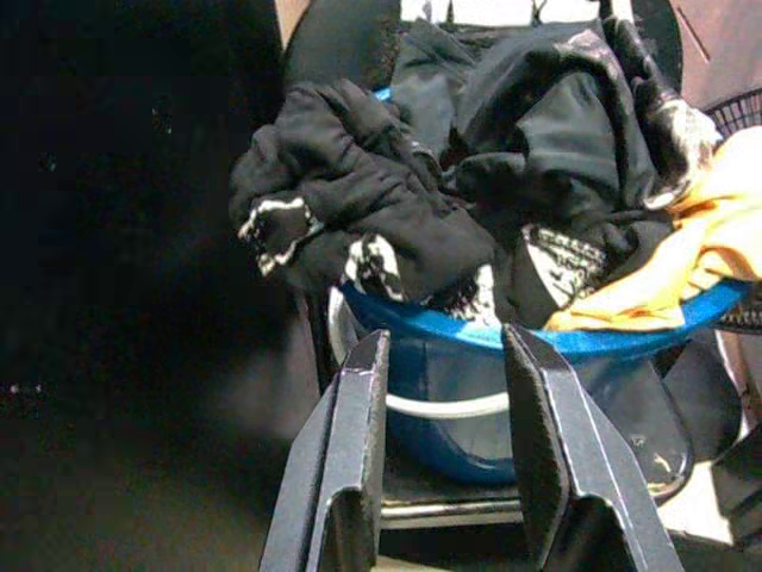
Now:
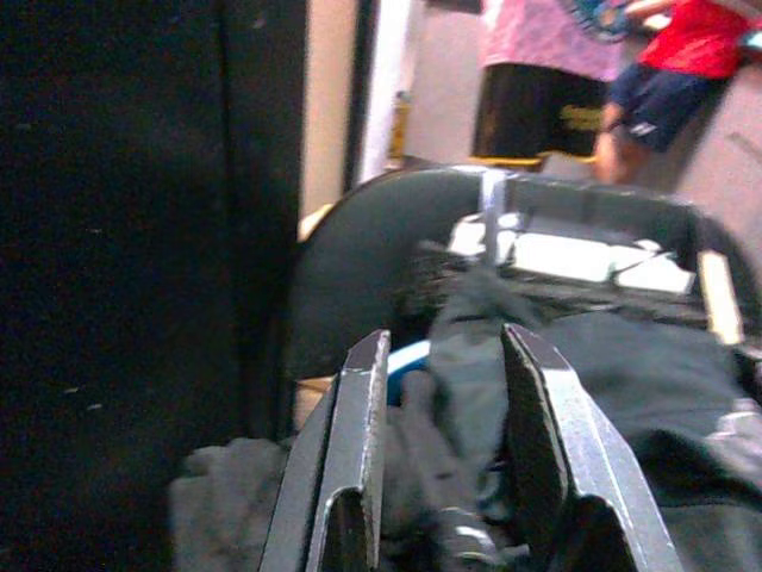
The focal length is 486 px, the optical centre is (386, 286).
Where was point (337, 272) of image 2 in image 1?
[320, 66]
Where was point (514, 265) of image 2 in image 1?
[454, 21]
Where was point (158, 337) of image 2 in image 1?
[199, 102]
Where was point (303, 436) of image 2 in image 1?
on the gripper
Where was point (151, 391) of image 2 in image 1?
[203, 144]
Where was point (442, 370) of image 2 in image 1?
[403, 100]
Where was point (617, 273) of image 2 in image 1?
[538, 11]
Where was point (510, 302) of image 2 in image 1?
[449, 44]
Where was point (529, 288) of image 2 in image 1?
[465, 37]
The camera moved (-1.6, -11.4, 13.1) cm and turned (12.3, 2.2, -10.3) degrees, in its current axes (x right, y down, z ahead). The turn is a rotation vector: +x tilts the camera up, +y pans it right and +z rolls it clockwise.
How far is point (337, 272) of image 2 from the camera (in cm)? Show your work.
Same point in image 1: (320, 66)
Lens distortion: small
Corrected for the turn = (320, 66) rotated by (-12.3, -2.2, 10.3) degrees = (335, 172)
Parallax in y = 172 − 272 = -100 px
Pixels from centre = 172 − 286 = -114 px
Depth = (focal length × move down − pixels from centre × move ahead) ÷ parallax = (486 × (-11.4) − (-114) × 13.1) ÷ (-100) = (-5540.4 − (-1493.4)) ÷ (-100) = -4047 ÷ (-100) = 40.5 cm
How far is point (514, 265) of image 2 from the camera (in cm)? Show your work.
Same point in image 1: (454, 21)
Lens distortion: small
Corrected for the turn = (454, 21) rotated by (-12.3, -2.2, 10.3) degrees = (464, 157)
Parallax in y = 157 − 265 = -108 px
Pixels from centre = 157 − 286 = -129 px
Depth = (focal length × move down − pixels from centre × move ahead) ÷ parallax = (486 × (-11.4) − (-129) × 13.1) ÷ (-108) = (-5540.4 − (-1689.9)) ÷ (-108) = -3850.5 ÷ (-108) = 35.7 cm
